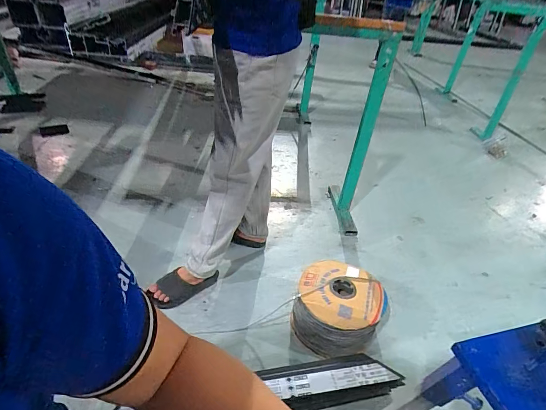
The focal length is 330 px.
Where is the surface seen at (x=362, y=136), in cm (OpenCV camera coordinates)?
(39.2, -29.8, 145.2)

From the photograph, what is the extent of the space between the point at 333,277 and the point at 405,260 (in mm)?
539

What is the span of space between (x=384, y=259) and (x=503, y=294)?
0.473 metres

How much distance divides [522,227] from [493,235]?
280 millimetres

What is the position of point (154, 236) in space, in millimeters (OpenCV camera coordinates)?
(-539, 141, 1506)

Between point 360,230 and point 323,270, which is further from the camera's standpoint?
point 360,230

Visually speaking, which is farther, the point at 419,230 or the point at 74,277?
the point at 419,230

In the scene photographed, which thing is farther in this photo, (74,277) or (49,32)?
(49,32)

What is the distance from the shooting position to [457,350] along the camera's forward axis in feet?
1.350

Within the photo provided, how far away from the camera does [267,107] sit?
988mm

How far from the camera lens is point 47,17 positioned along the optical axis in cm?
50.4

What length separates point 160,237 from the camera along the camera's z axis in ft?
4.887

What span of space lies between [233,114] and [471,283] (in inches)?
47.49

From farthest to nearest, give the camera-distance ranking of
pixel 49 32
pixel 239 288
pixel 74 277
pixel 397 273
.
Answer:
pixel 397 273, pixel 239 288, pixel 49 32, pixel 74 277

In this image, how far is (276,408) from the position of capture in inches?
11.29

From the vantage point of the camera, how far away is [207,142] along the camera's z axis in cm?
210.7

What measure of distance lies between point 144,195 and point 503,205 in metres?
2.111

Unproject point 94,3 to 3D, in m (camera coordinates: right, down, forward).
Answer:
(-0.336, -0.379, 0.623)

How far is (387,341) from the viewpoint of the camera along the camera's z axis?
1.177 meters

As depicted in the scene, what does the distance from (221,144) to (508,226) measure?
5.586ft

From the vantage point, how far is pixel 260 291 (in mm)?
1316

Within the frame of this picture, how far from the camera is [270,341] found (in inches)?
45.87

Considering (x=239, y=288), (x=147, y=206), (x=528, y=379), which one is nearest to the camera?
(x=528, y=379)
